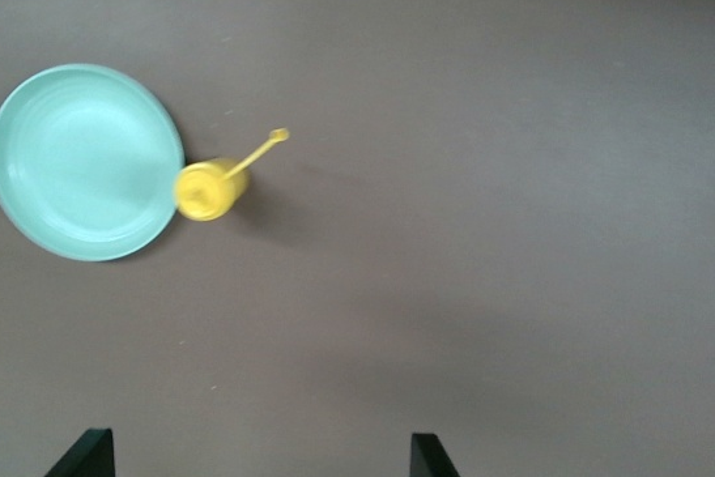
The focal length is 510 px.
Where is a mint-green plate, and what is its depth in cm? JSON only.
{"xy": [85, 153], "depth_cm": 53.3}
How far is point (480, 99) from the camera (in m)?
0.529
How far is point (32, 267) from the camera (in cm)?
56.7
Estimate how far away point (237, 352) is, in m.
0.592
